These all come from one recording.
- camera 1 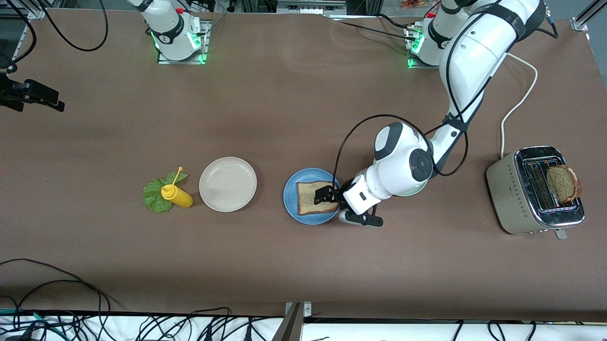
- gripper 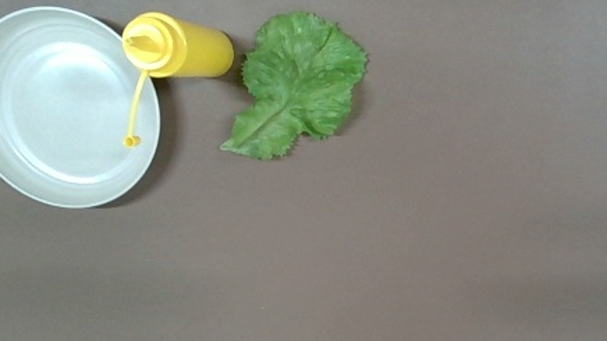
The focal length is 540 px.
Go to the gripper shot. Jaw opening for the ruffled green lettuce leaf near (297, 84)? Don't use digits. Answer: Eleven centimetres
